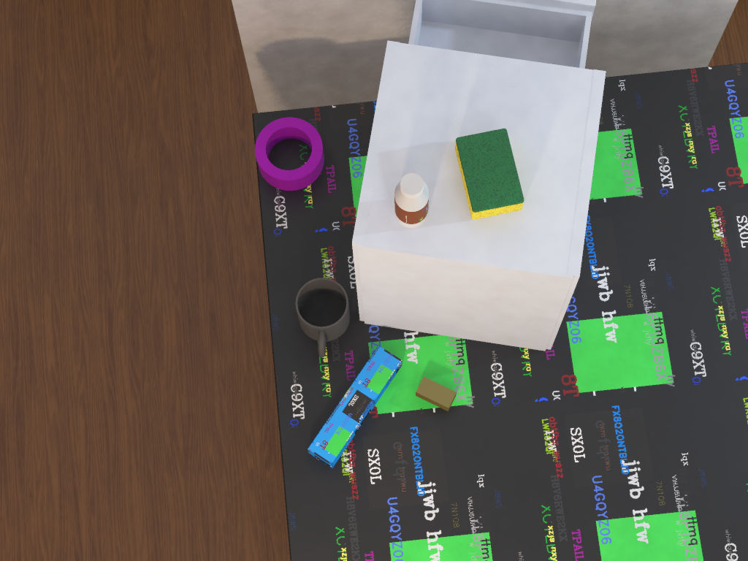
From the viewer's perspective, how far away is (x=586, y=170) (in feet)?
6.527

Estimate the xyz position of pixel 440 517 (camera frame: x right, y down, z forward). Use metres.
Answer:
(0.102, 0.366, 2.249)

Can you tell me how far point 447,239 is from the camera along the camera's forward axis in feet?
6.445

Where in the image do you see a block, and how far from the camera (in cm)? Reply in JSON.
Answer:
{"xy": [435, 394], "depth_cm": 228.0}

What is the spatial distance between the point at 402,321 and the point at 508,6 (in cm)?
51.8

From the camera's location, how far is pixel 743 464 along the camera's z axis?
2265 mm

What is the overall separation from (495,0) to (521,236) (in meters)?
0.377

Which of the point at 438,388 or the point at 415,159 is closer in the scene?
the point at 415,159

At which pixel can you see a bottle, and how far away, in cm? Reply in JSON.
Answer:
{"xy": [411, 201], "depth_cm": 188.8}

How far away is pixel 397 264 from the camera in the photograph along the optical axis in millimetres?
2012

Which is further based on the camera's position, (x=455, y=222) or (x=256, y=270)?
(x=256, y=270)

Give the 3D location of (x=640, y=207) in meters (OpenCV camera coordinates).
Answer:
(0.438, -0.119, 2.391)

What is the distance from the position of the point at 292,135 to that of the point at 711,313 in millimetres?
744

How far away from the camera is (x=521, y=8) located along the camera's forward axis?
2.110m

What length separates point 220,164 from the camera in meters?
3.312

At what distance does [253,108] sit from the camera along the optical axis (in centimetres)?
335.1

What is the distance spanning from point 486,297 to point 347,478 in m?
0.391

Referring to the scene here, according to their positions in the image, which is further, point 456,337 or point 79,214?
point 79,214

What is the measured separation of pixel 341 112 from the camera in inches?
96.48
